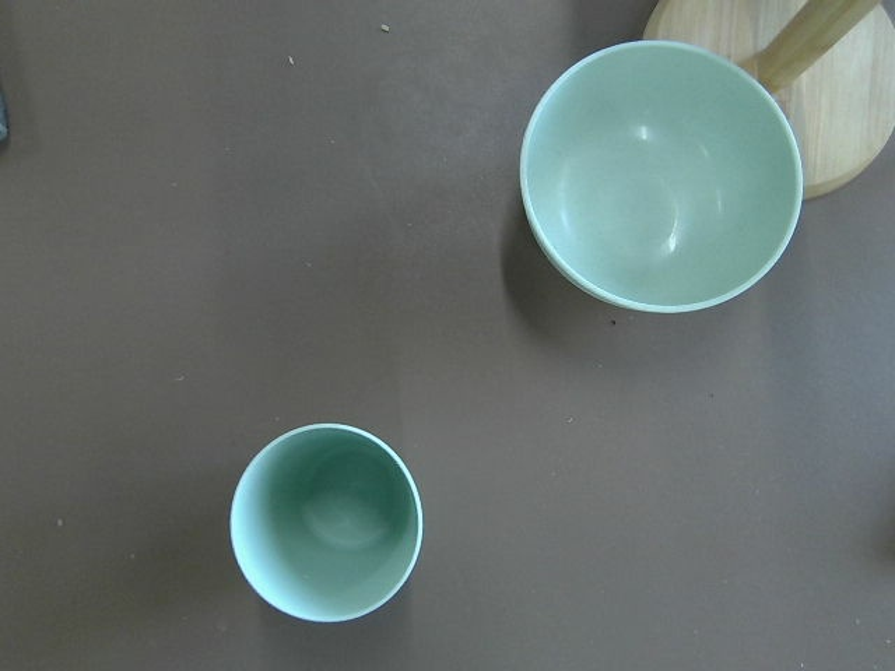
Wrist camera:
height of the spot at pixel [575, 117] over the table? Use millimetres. Approx. 34mm
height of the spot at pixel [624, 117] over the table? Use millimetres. Approx. 21mm
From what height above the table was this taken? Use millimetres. Approx. 349mm
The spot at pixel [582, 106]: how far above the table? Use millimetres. Approx. 37mm
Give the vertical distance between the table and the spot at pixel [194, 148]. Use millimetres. Approx. 0mm
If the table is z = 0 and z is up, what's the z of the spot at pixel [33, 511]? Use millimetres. Approx. 0mm
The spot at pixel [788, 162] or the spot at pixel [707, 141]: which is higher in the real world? The spot at pixel [788, 162]
